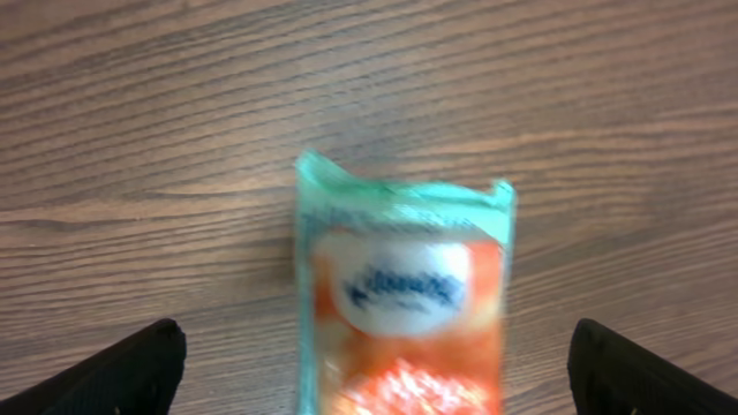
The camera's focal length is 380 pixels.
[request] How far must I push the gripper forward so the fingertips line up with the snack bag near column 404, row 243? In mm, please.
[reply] Close to 14 mm.
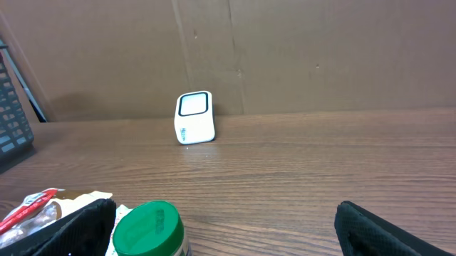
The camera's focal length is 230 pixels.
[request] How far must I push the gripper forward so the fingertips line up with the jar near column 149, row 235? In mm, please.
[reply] Close to 83 mm.
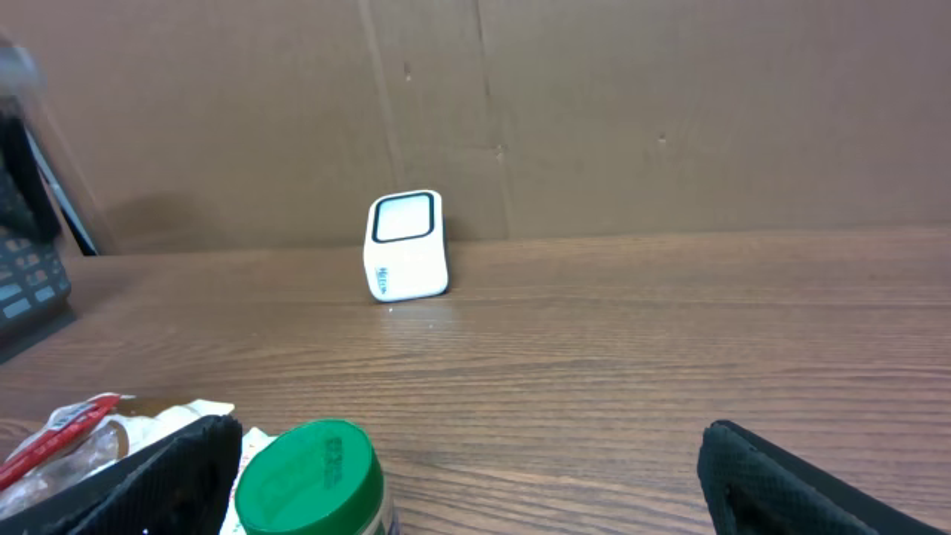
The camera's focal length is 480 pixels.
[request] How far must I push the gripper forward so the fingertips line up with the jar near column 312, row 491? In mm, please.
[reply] Close to 83 mm.
